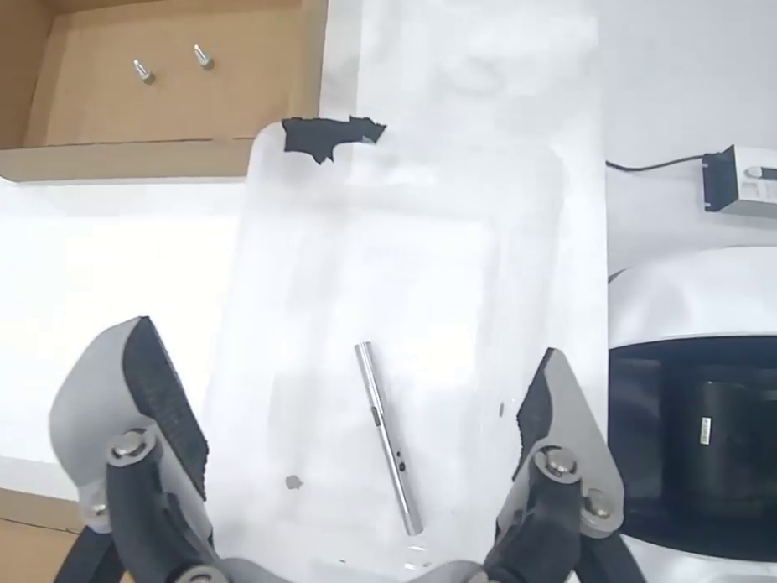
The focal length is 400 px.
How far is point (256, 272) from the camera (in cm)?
35.1
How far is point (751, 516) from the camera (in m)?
0.550
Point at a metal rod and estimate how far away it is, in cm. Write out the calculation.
Pixel: (391, 450)
Opposite edges: (362, 342), (417, 534)
Span in the image = sqrt((417 - 362)^2 + (534 - 342)^2) = 200 px
Actual span ≈ 15.5 cm
Distance = focal length * actual span / span in the image = 400 * 15.5 / 200 = 31.0 cm
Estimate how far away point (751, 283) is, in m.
0.513
